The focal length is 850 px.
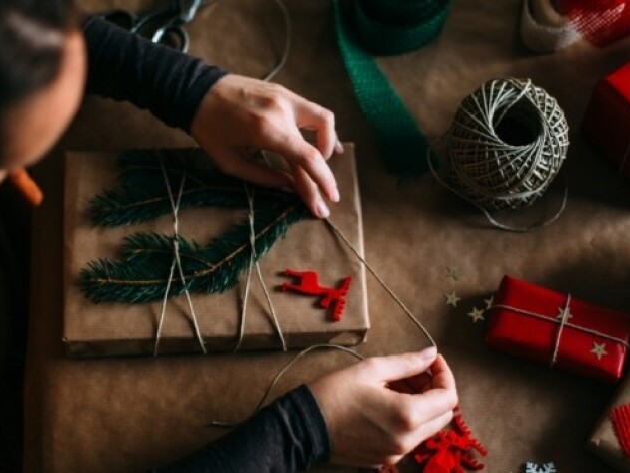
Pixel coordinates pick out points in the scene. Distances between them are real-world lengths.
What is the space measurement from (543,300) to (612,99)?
0.22 metres

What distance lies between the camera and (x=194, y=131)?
0.84 meters

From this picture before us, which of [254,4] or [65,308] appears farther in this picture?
[254,4]

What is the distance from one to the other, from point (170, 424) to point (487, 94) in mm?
429

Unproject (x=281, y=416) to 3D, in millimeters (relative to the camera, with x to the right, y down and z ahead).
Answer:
(-29, 156, 742)

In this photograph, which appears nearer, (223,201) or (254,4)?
(223,201)

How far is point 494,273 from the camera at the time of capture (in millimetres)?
865

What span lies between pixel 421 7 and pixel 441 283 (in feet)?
0.99

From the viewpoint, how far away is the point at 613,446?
0.76 metres

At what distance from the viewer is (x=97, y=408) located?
79cm

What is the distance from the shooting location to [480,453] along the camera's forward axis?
79 centimetres

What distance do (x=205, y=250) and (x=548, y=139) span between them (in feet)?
1.11

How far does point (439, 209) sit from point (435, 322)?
124 mm

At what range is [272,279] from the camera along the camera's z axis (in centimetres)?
80

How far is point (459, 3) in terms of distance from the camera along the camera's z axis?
3.26 feet

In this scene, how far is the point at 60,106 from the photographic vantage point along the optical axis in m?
0.47

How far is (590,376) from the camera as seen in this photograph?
31.7 inches

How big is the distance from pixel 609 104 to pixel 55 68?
60 centimetres

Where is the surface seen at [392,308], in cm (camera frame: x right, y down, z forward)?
(8, 7, 85)

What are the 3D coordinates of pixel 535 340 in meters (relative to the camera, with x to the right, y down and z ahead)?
(0.21, 0.10, 0.80)

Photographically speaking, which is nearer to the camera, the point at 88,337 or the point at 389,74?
the point at 88,337
